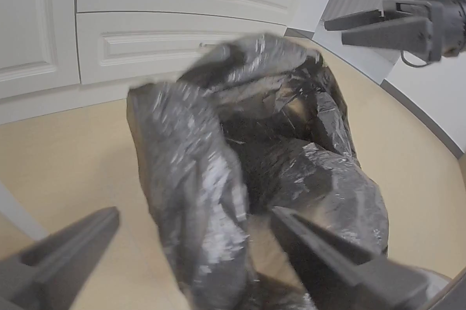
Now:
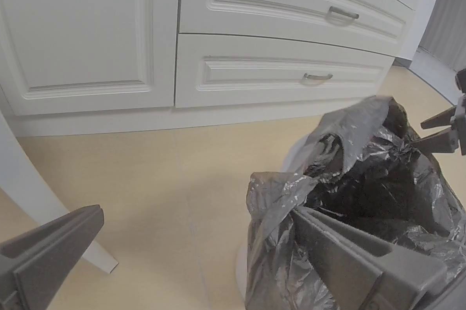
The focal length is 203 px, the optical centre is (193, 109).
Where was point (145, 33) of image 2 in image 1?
[46, 15]
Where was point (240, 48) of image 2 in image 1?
[136, 23]
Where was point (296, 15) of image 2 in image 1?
out of view
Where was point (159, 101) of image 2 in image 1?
[66, 80]
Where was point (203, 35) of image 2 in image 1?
[100, 13]
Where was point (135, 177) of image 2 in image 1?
[53, 154]
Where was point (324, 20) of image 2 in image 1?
out of view
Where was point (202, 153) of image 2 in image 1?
[113, 124]
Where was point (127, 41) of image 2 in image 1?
[30, 24]
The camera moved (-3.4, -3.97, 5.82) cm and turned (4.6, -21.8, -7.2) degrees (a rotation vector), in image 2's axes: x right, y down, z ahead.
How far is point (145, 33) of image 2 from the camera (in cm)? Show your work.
In image 1: (46, 15)
Lens distortion: too large to triangulate
Depth by eye ≈ 35.8 cm
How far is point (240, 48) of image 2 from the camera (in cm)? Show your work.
In image 1: (136, 23)
Lens distortion: too large to triangulate
Depth by eye ≈ 41.8 cm
